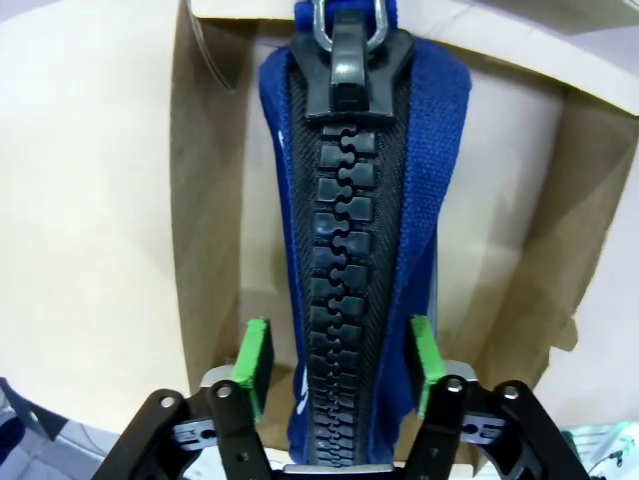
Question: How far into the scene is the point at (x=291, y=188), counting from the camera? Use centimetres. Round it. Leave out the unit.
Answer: 9

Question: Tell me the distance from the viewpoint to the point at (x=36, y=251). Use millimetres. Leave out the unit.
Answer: 145

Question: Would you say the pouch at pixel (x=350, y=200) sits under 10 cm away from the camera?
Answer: Yes

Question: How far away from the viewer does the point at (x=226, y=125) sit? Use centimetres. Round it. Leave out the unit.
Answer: 17

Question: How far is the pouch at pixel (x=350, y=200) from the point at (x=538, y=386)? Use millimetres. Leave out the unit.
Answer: 161

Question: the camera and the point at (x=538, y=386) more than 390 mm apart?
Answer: No

